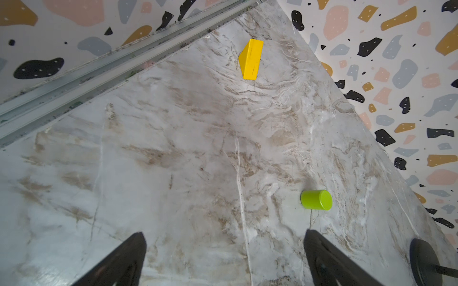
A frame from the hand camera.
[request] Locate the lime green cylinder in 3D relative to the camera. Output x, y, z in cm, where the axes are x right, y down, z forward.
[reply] (14.4, 7.3, 26.0)
